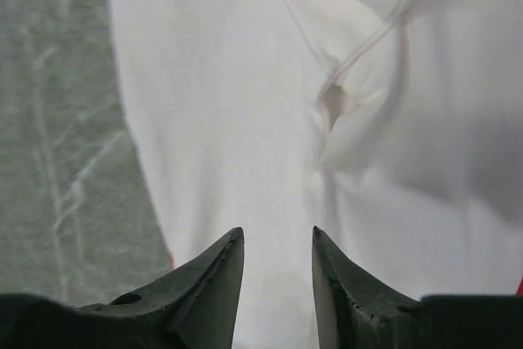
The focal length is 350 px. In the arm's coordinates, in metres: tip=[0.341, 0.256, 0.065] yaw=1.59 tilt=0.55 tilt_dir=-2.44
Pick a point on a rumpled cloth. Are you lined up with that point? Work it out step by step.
Rumpled cloth: at (230, 116)
Where the gripper would land: (317, 183)
Gap right in the image ≈ -0.053 m
Gap up in the image ≈ 0.034 m
Image right, in the arm's axes = (cos(yaw), sin(yaw)) = (cos(1.59), sin(1.59)) = (-0.019, 1.000)
Image up, in the arm's axes = (-sin(yaw), cos(yaw)) = (-1.000, -0.019)
Move = gap right × image right + gap up × image up = -0.053 × (-0.019, 1.000) + 0.034 × (-1.000, -0.019) = (-0.033, -0.054) m
Target = tip + move = (0.341, 0.256) + (-0.033, -0.054) = (0.308, 0.202) m
Length of the move = √((-0.033)² + (-0.054)²) = 0.063 m
Lined up (within 0.02 m)? 0.063 ≥ 0.02, so no
